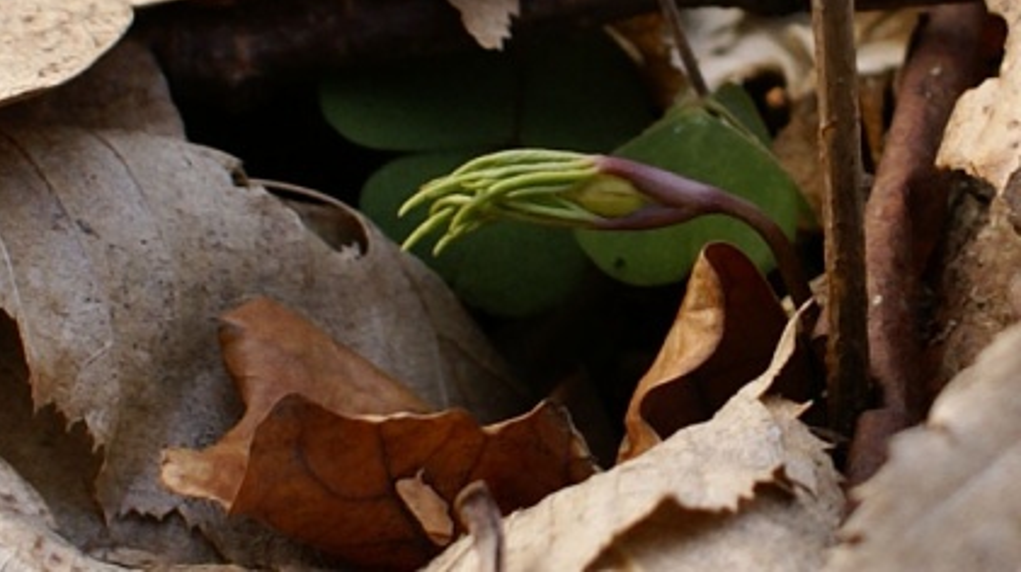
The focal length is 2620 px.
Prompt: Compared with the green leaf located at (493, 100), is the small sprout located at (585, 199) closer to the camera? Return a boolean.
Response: true

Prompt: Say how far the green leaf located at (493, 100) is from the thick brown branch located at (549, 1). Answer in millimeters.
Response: Around 12mm.

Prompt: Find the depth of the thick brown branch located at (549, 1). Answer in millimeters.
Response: 245mm, roughly.

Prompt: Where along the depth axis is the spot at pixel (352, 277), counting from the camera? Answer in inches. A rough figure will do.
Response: I'd estimate 9in.

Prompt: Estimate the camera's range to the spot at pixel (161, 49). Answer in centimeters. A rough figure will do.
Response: Approximately 24cm.

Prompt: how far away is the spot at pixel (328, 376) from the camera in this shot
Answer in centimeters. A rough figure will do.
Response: Somewhere near 21cm.

